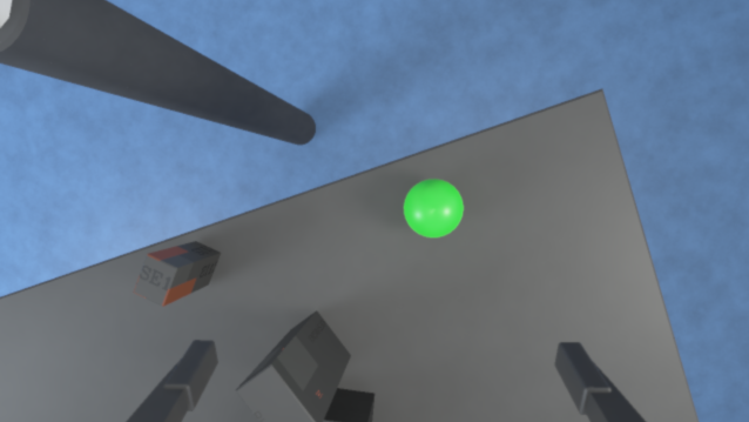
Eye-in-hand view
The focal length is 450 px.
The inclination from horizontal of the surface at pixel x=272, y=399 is 0°.
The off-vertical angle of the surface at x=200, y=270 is 0°.
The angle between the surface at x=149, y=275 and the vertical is 90°.
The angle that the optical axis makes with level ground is 82°.
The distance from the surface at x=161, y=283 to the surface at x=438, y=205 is 19 centimeters.
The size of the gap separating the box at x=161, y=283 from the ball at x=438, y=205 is 15 centimeters.
